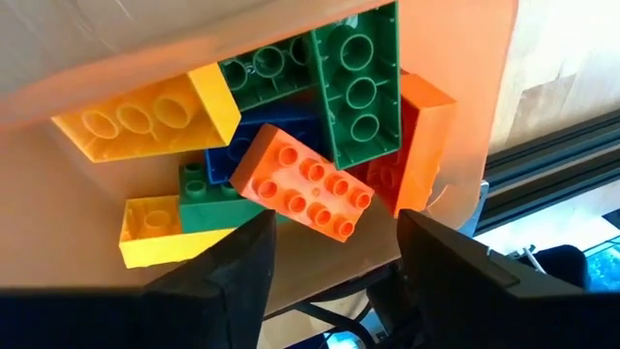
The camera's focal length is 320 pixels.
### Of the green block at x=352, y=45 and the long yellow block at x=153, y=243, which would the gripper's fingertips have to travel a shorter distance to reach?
the green block

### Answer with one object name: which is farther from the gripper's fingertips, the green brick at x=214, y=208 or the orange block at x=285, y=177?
the green brick

